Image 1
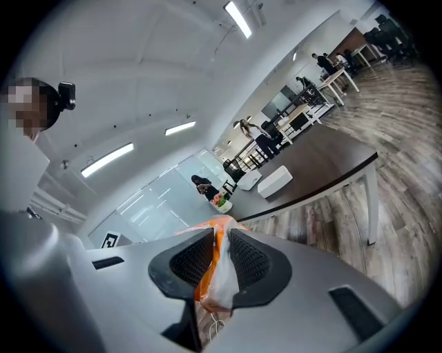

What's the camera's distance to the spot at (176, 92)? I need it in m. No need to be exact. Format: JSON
{"value_m": 2.4}

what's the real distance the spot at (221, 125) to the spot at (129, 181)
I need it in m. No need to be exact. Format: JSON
{"value_m": 3.8}

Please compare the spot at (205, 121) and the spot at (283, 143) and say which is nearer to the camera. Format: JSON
{"value": "spot at (283, 143)"}

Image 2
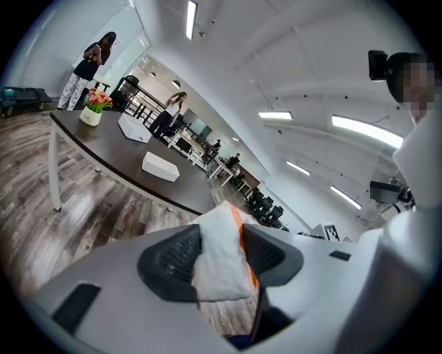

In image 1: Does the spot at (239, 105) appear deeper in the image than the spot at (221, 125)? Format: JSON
{"value": false}

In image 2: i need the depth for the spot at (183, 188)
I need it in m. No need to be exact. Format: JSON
{"value_m": 0.6}

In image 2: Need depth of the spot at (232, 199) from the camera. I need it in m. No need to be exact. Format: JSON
{"value_m": 4.1}

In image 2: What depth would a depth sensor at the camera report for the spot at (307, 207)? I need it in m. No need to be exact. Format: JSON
{"value_m": 3.7}

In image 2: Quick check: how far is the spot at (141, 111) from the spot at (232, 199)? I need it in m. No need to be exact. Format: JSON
{"value_m": 4.2}

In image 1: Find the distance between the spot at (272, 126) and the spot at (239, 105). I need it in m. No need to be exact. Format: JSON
{"value_m": 1.4}

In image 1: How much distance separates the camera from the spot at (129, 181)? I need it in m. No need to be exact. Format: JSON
{"value_m": 2.4}

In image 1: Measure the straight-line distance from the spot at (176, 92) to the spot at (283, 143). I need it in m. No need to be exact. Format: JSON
{"value_m": 3.7}

